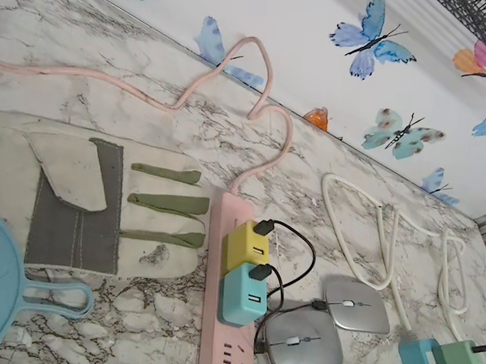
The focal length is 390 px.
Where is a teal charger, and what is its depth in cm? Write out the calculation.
Position in the image: (243, 284)
Edge pixels: (222, 291), (266, 297)
Apparent size = √((266 - 222)² + (297 - 291)²) = 44 px
Real size ≈ 3.9 cm
Distance = focal length × real size / apparent size = 390 × 3.9 / 44 = 34.6 cm
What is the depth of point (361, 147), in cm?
74.8
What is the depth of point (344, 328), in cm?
47.0
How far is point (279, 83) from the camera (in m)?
0.637
